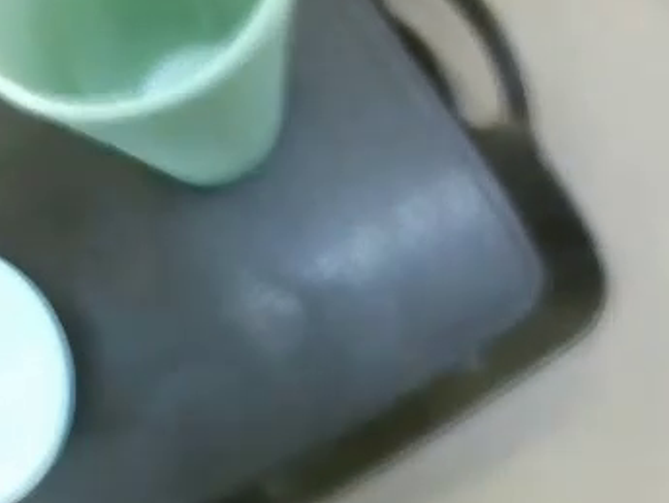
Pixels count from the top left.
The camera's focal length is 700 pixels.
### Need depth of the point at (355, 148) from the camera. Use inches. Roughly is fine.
12

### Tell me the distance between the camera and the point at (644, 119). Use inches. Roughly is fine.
14

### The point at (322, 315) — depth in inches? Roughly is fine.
12

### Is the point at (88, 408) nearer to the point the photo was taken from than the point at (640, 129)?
Yes

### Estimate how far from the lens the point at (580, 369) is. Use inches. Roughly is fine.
13

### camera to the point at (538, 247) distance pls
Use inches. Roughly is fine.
13

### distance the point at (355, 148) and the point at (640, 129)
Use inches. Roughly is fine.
6

